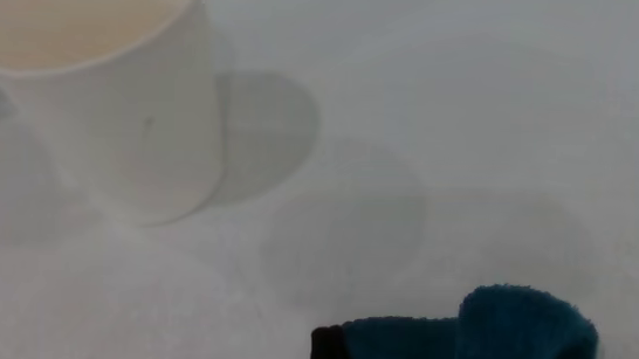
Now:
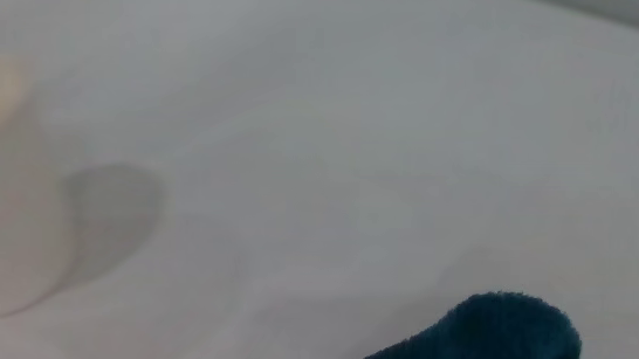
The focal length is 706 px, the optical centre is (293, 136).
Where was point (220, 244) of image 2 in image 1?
[388, 130]
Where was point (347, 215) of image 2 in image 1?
[538, 113]
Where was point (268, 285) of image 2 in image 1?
[445, 182]
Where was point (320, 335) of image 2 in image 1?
[508, 244]
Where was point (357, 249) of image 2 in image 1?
[551, 153]
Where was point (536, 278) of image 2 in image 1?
out of view
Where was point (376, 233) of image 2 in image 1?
[574, 137]
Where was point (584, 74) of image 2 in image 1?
out of view
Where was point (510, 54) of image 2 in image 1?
out of view
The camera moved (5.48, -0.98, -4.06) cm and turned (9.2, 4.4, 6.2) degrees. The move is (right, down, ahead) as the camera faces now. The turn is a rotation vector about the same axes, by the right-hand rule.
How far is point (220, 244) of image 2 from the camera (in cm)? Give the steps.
Same point in image 1: (388, 130)
Lens distortion: small
Without the rotation = (388, 130) rotated by (-9.2, -4.4, -6.2) degrees = (339, 236)
Shift in x = 339 - 220 = 119 px
Pixels from centre = 339 - 293 = 46 px
Depth = (focal length * move right - pixels from centre * move ahead) / shift = (706 * 5.48 - 46 * (-4.06)) / 119 = (3868.88 - (-186.76)) / 119 = 4055.64 / 119 = 34.1 cm
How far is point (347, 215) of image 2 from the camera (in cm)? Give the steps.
Same point in image 1: (538, 113)
Lens distortion: small
Without the rotation = (538, 113) rotated by (-9.2, -4.4, -6.2) degrees = (482, 203)
Shift in x = 482 - 347 = 135 px
Pixels from centre = 482 - 293 = 189 px
Depth = (focal length * move right - pixels from centre * move ahead) / shift = (706 * 5.48 - 189 * (-4.06)) / 135 = (3868.88 - (-767.34)) / 135 = 4636.22 / 135 = 34.3 cm
